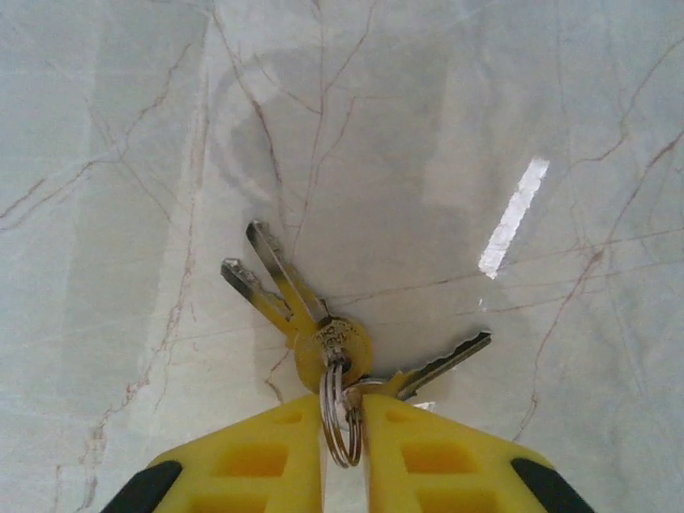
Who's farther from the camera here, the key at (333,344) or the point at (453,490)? the key at (333,344)
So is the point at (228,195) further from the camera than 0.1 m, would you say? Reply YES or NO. NO
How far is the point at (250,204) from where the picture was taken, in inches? 3.2 in
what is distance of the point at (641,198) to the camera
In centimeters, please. 7.8 cm
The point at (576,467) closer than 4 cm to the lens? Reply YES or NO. NO
